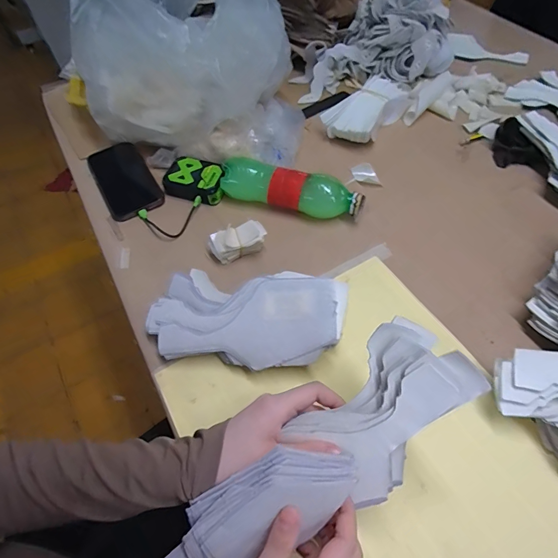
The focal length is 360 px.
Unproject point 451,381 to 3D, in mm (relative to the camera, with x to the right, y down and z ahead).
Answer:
(125, 74, 264)

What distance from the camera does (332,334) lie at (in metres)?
0.380

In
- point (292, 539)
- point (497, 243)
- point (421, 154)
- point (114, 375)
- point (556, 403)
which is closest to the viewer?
point (292, 539)

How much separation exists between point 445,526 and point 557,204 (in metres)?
0.455

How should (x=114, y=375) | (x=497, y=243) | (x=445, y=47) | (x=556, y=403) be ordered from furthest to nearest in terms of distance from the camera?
(x=114, y=375) → (x=445, y=47) → (x=497, y=243) → (x=556, y=403)

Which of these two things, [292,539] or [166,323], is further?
[166,323]

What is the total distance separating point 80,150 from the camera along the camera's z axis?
597 mm

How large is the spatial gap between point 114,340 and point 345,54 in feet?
3.434

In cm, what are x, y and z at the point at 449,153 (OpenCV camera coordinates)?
(27.5, -20.2, 58.7)

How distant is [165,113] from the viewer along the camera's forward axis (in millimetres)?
568

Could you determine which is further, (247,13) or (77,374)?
(77,374)

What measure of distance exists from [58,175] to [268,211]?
1.427 metres

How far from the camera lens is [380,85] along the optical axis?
0.598 meters

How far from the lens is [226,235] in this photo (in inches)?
18.70

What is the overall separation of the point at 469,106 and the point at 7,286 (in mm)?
1521

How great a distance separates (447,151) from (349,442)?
498mm

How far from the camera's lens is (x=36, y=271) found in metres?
1.364

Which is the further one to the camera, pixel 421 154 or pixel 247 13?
pixel 421 154

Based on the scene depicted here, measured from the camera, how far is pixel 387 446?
0.286 metres

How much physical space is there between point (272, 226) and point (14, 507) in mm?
402

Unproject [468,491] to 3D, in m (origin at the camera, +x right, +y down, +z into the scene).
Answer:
(0.177, 0.198, 0.339)

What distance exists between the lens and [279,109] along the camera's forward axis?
1.868ft

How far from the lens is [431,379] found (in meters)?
0.268
